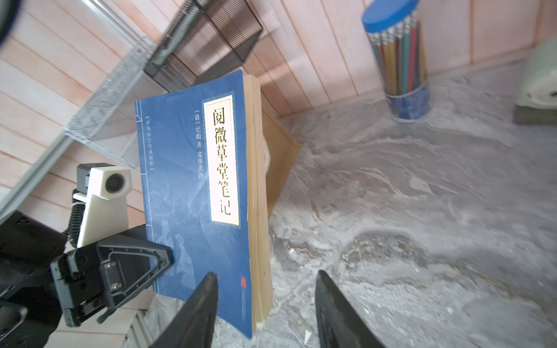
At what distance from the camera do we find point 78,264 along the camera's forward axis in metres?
0.181

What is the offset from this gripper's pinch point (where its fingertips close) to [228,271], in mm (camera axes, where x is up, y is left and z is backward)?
(-28, 34, -69)

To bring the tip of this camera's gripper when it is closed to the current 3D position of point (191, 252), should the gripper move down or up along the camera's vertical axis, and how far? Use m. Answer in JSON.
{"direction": "down", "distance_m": 0.020}

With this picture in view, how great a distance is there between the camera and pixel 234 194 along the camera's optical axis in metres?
0.161

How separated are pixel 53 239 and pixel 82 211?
48 mm

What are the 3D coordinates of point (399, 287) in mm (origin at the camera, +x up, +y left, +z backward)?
(-154, -188, -278)

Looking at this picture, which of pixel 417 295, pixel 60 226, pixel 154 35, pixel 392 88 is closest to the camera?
pixel 417 295

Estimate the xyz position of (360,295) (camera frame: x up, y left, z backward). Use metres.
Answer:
(-0.179, -0.144, -0.303)

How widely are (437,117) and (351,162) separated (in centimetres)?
16.3

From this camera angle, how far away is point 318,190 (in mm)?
454

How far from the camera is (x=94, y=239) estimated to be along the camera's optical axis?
19.4cm

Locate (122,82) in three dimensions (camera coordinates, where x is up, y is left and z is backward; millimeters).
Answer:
(249, 435, -582)

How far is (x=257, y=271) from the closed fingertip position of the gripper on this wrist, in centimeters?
6.9

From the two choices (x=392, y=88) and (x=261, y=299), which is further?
(x=392, y=88)

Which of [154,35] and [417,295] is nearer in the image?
[417,295]

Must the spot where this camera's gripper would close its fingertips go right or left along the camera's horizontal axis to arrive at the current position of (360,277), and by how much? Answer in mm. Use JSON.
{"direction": "right", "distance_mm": 149}

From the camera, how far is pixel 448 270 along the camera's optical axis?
0.254m

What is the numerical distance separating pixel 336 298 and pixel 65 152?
781 mm

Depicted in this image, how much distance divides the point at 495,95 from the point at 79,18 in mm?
1012

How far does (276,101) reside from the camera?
2.207 ft

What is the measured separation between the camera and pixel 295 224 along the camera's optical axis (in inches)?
17.66

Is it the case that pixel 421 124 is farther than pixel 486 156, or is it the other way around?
pixel 421 124

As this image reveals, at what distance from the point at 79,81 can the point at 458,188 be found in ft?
3.076

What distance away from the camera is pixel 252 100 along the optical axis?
153mm

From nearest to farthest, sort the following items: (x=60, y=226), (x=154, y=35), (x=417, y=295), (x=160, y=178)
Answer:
(x=160, y=178)
(x=417, y=295)
(x=60, y=226)
(x=154, y=35)

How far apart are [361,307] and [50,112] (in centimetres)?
86.5

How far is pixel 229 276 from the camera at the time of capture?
164 millimetres
